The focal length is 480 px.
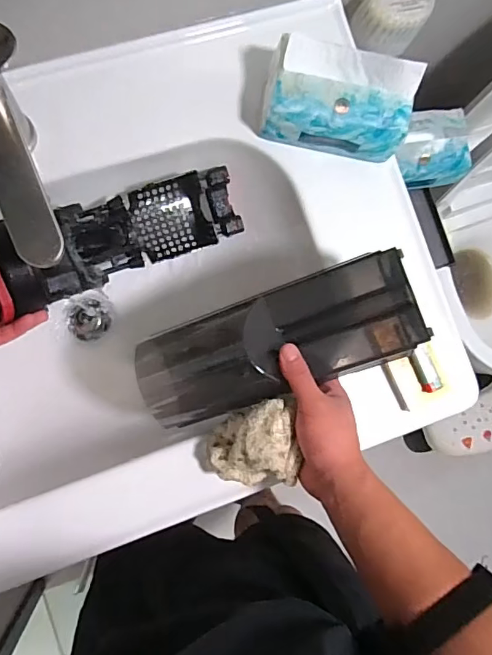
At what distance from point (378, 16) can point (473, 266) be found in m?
0.885

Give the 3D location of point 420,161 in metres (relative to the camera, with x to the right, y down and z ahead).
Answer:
(0.232, -0.221, 0.661)

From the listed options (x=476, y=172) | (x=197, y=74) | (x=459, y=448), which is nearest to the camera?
(x=197, y=74)

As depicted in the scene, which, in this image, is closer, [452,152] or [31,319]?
[31,319]

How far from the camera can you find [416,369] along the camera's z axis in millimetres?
534

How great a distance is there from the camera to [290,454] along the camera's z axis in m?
0.446

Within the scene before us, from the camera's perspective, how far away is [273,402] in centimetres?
44.1

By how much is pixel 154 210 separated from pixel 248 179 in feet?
0.423

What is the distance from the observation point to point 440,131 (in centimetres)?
71.9

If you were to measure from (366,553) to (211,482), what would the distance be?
177mm

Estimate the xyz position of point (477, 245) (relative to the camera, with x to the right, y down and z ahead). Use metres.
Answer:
(0.600, -0.212, 1.295)

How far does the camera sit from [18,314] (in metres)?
0.466

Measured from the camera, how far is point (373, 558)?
37.5 centimetres

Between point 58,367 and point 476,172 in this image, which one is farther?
point 476,172

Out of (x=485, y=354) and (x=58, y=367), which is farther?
(x=485, y=354)

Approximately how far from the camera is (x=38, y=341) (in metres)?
0.607

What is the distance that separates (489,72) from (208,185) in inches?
23.02

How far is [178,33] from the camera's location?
0.528 m

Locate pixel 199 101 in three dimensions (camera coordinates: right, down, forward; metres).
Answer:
(-0.054, -0.259, 0.547)

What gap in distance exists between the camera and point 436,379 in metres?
0.529

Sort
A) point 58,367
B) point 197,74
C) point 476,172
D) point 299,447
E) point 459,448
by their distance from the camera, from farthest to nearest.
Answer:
point 459,448 → point 476,172 → point 58,367 → point 197,74 → point 299,447

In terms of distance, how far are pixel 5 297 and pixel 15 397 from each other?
0.591 feet

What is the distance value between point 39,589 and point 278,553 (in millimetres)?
973
